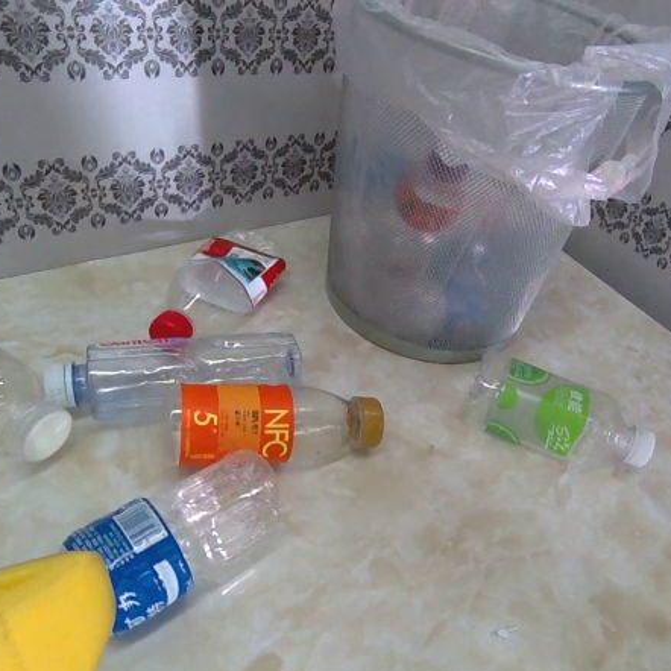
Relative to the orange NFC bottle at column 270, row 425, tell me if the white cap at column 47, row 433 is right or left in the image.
Left.
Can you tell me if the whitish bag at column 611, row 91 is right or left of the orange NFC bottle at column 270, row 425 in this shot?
Right.
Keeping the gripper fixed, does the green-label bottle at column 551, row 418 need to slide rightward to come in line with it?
No.
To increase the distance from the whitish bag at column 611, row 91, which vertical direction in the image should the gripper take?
Down.
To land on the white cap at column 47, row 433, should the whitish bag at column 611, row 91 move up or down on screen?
Down.
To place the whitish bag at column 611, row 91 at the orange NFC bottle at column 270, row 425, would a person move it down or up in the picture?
Down.
